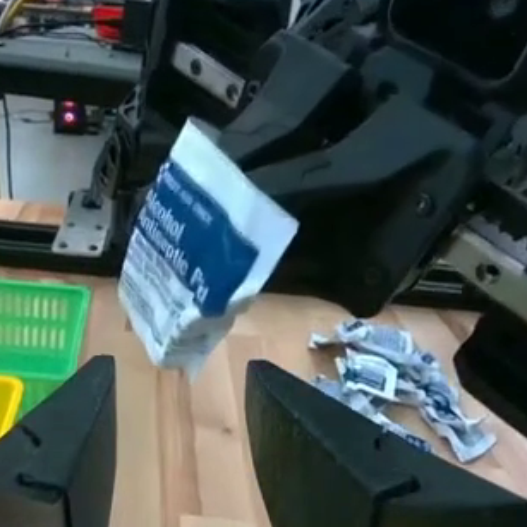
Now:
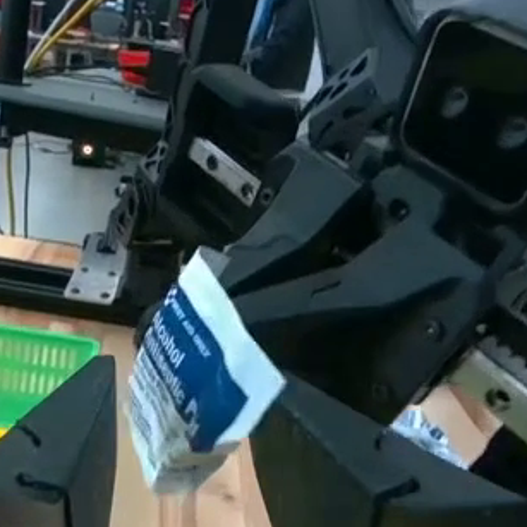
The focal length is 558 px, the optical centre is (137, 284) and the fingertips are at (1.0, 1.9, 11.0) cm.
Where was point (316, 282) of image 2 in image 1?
[307, 163]
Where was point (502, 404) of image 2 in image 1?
[491, 278]
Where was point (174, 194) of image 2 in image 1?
[157, 104]
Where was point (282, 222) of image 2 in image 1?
[270, 109]
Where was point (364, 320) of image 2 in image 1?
[357, 196]
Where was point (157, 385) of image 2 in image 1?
[156, 263]
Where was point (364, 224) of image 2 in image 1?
[351, 113]
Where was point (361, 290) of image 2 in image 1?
[352, 168]
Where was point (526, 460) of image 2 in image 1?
[515, 340]
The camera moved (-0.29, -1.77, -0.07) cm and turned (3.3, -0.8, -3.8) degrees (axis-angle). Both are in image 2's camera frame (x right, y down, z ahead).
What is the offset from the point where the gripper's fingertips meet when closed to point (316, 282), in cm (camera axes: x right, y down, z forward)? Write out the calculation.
Same point in image 1: (307, 163)
Lens distortion: small
Corrected for the turn = (307, 163) rotated by (-3.3, 0.8, 3.8) degrees = (320, 207)
Shift in y = 207 - 282 = -75 px
Pixels from centre = 207 - 284 = -77 px
Depth = (focal length · move down - pixels from centre · move ahead) / shift = (558 · (-1.77) - (-77) · (-0.07)) / (-75) = (-987.66 - 5.39) / (-75) = -993.05 / (-75) = 13.2 cm
Right of the camera = (x - centre x) · depth / focal length = (316 - 137) · 13.2 / 558 = 4.2 cm
Down from the camera = (y - centre y) · depth / focal length = (282 - 284) · 13.2 / 558 = 0.0 cm
From the fingertips = (right, down, depth) - fingertips = (4.2, 0.0, 13.2) - (1.0, 1.9, 11.0) = (3.2, -1.9, 2.2) cm
Would the fingertips close on that exact spot? no
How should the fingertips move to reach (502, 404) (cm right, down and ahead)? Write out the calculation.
Same point in image 1: (491, 278)
Lens distortion: small
Corrected for the turn = (491, 278) rotated by (-3.3, 0.8, 3.8) degrees = (501, 334)
Shift in y = 334 - 404 = -70 px
Pixels from centre = 334 - 284 = 50 px
Depth = (focal length · move down - pixels from centre · move ahead) / shift = (558 · (-1.77) - 50 · (-0.07)) / (-70) = (-987.66 - (-3.5)) / (-70) = -984.16 / (-70) = 14.1 cm
Right of the camera = (x - centre x) · depth / focal length = (502 - 137) · 14.1 / 558 = 9.2 cm
Down from the camera = (y - centre y) · depth / focal length = (404 - 284) · 14.1 / 558 = 3.0 cm
From the fingertips = (right, down, depth) - fingertips = (9.2, 3.0, 14.1) - (1.0, 1.9, 11.0) = (8.2, 1.1, 3.1) cm
Would the fingertips close on that exact spot? no
